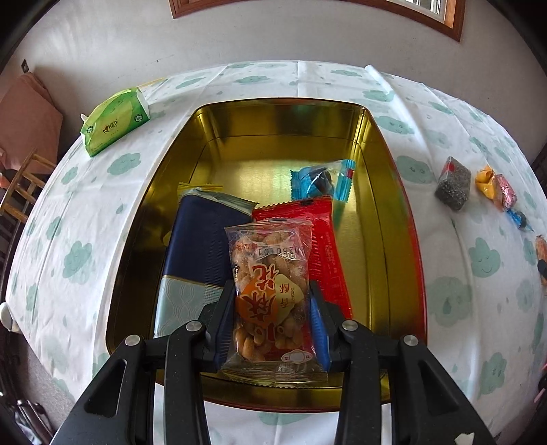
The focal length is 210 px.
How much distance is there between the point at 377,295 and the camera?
0.134 m

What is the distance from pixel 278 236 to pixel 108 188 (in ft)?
0.804

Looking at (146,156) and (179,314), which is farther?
(146,156)

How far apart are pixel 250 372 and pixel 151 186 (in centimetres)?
13.7

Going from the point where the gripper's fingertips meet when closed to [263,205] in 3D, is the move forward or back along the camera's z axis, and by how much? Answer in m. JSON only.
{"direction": "forward", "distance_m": 0.047}

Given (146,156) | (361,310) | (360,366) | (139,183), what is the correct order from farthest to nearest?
(146,156)
(139,183)
(361,310)
(360,366)

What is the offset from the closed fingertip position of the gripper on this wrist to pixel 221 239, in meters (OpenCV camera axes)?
(-0.033, -0.030, 0.004)

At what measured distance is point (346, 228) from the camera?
0.532 ft

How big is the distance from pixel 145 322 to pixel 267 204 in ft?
0.445

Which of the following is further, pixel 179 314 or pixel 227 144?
pixel 227 144

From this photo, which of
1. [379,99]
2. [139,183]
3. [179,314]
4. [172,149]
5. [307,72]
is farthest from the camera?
[307,72]

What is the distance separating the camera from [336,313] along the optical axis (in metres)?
0.085

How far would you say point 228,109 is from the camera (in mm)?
188

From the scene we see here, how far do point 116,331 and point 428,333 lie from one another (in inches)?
8.43

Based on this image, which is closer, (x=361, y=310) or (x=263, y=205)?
(x=361, y=310)

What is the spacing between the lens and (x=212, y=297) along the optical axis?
0.118m

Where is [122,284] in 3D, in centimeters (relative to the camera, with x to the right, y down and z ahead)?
(-9.2, 3.2, 10.3)

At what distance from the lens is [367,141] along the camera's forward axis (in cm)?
17.6

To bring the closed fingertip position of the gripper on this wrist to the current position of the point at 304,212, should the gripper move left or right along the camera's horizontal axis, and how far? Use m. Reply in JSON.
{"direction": "right", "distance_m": 0.024}

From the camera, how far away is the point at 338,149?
0.209m

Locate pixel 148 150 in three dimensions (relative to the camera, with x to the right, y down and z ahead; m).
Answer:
(-0.170, -0.114, 0.238)

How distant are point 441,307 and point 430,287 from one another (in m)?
0.020

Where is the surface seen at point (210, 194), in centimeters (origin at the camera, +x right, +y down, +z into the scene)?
(-4.4, -2.7, 14.4)

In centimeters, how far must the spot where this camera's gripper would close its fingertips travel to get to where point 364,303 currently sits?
6.7

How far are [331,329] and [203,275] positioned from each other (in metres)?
0.082

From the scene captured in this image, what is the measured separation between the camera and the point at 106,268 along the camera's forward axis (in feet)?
0.520

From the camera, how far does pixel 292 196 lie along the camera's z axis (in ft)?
0.572
